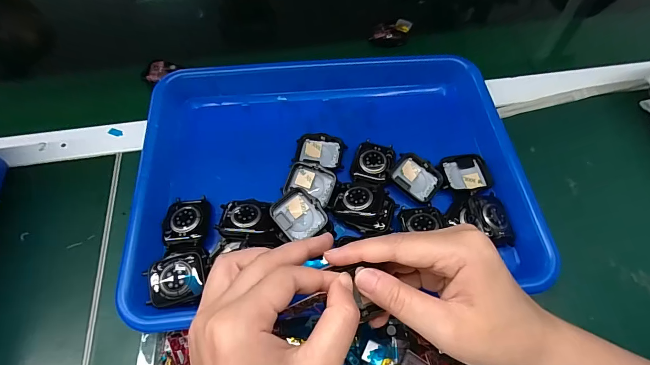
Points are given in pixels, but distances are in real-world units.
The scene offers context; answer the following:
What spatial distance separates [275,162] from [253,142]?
0.100ft

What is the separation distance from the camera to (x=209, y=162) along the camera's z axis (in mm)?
329

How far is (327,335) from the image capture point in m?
0.17

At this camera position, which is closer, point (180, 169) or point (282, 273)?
point (282, 273)

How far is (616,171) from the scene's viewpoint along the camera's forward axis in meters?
0.34

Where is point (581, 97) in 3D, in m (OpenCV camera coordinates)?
(0.285, -0.094, 0.385)

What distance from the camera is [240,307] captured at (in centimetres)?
15.9

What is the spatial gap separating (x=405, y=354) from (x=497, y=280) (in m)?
0.10

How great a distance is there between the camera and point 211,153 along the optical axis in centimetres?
33.4

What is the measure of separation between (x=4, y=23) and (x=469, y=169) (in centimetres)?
153.6

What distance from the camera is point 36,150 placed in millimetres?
353

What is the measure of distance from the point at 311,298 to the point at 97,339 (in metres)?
0.20

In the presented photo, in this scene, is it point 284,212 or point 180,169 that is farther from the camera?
point 180,169

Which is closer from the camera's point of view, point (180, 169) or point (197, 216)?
point (197, 216)

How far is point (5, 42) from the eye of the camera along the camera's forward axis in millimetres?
1150

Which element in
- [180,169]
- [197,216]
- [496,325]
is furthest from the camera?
[180,169]

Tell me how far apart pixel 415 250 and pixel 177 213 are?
0.20 metres

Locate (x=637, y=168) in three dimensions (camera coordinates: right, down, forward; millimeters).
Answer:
(305, -14, 338)

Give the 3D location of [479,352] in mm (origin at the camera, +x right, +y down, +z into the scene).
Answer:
(80, 88, 179)

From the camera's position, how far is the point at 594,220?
313mm

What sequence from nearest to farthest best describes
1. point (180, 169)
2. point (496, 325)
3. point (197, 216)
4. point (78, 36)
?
point (496, 325), point (197, 216), point (180, 169), point (78, 36)

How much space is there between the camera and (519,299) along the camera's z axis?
0.19m

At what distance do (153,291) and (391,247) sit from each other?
17.8cm
